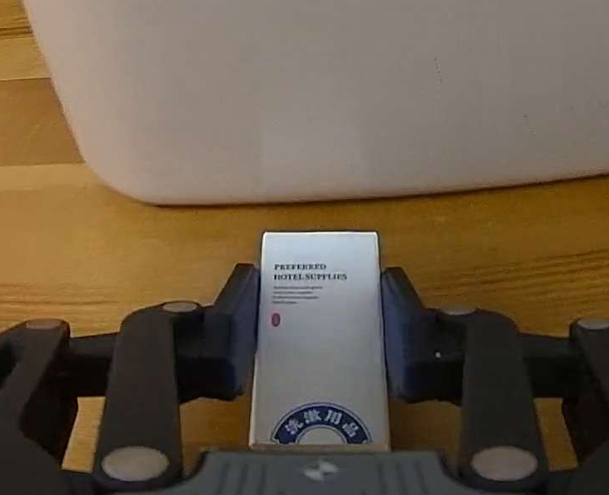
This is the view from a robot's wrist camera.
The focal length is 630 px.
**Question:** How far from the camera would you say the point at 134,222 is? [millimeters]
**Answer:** 190

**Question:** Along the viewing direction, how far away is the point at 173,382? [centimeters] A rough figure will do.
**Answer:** 8

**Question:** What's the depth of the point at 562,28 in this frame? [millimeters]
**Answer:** 129

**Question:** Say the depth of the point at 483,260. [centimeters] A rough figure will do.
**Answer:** 18

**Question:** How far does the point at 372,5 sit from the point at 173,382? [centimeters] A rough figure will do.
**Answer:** 8

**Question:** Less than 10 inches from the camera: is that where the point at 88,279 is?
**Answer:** yes

